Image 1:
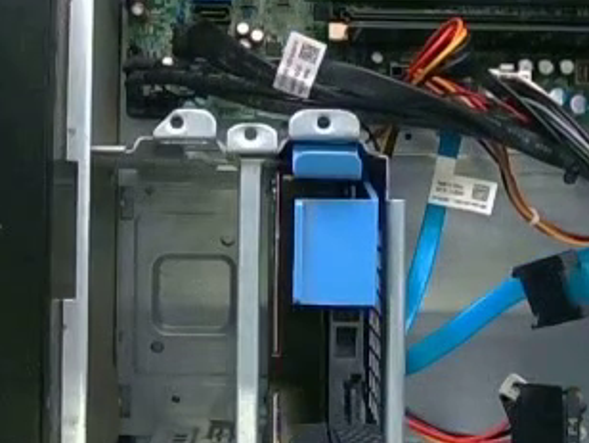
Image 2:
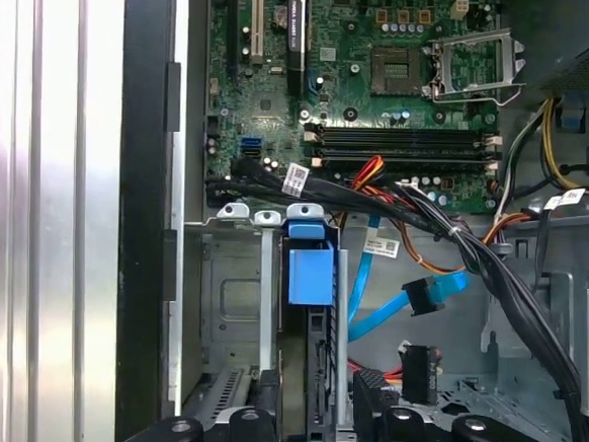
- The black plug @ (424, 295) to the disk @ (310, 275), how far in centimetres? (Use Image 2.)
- 5.4 centimetres
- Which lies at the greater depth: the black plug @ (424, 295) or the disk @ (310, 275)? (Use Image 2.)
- the disk
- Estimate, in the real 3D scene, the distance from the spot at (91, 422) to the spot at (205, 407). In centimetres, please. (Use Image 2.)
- 15.7 centimetres
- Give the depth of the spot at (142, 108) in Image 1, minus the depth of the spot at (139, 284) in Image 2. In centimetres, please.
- 14.8 centimetres
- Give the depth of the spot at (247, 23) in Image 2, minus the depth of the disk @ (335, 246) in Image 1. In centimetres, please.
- 14.8 centimetres
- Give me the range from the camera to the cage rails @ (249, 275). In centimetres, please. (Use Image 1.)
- 19.0 centimetres
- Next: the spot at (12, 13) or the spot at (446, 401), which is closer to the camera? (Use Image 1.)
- the spot at (12, 13)
